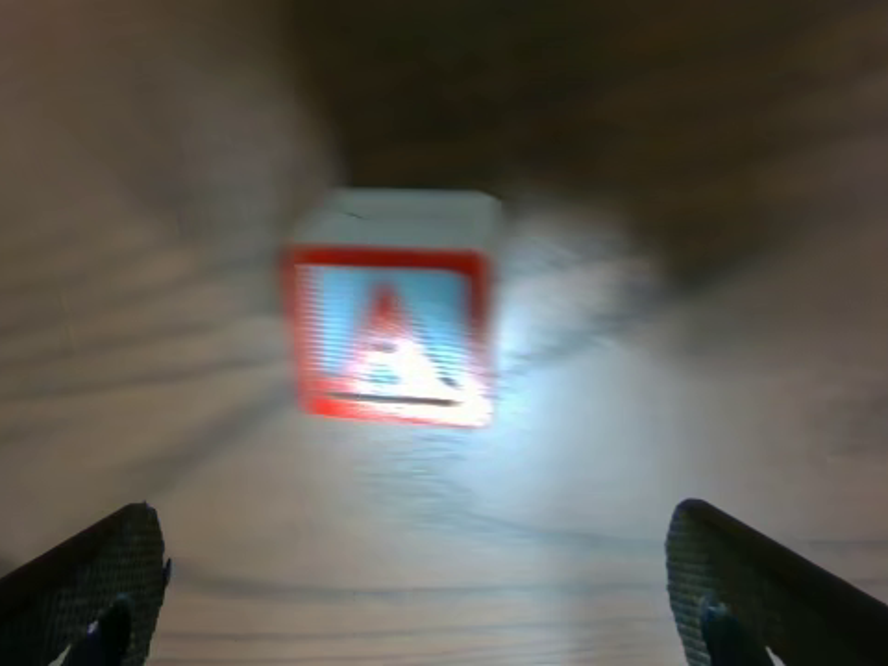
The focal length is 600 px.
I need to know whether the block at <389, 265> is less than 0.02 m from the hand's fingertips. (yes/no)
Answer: No
